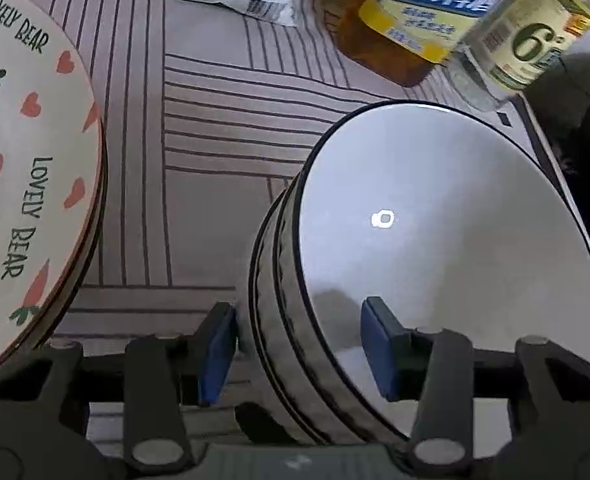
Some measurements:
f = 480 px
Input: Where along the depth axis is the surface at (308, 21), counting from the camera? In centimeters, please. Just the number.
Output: 33.3
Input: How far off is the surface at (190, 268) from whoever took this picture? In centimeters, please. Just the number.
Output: 21.6
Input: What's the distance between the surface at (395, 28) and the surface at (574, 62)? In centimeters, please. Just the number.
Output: 32.0
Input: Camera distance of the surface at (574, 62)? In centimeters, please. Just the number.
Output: 47.2
